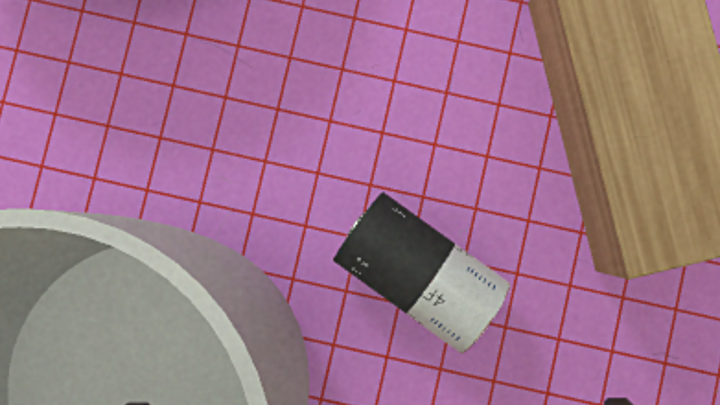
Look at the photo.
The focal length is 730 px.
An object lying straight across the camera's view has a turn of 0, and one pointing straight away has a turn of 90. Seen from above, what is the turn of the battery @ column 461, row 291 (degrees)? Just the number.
36
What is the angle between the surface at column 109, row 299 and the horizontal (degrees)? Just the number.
0
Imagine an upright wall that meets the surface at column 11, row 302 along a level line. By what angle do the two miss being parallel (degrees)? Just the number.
6
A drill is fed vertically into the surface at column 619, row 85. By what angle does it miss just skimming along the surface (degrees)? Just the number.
90
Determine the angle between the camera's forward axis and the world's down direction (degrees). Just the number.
4
